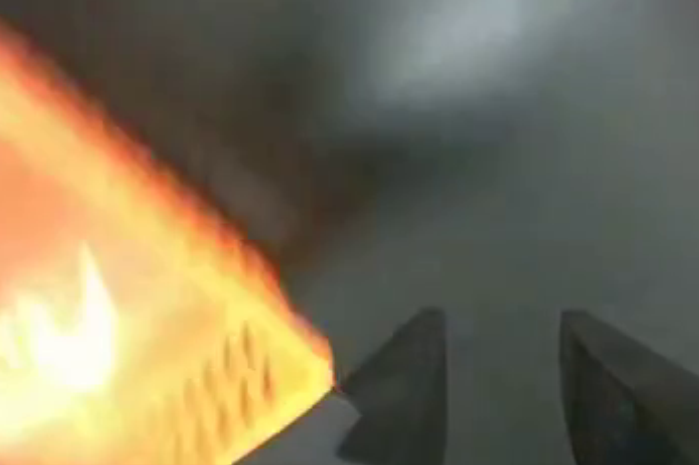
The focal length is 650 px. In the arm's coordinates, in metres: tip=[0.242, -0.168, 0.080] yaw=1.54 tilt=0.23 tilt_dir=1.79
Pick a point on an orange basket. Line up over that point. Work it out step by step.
Orange basket: at (49, 325)
Going straight down, the gripper lands at: (410, 193)
Gap right in the image ≈ -0.106 m
Gap up in the image ≈ -0.032 m
Image right, in the arm's axes = (cos(yaw), sin(yaw)) = (cos(1.54), sin(1.54)) = (0.031, 1.000)
Image up, in the arm's axes = (-sin(yaw), cos(yaw)) = (-1.000, 0.031)
Move = gap right × image right + gap up × image up = -0.106 × (0.031, 1.000) + (-0.032) × (-1.000, 0.031) = (0.029, -0.107) m
New position = tip + move = (0.242, -0.168) + (0.029, -0.107) = (0.271, -0.275) m
Distance to move = √(0.029² + (-0.107)²) = 0.111 m
Lined up before moving (within 0.02 m)? 0.111 ≥ 0.02, so no
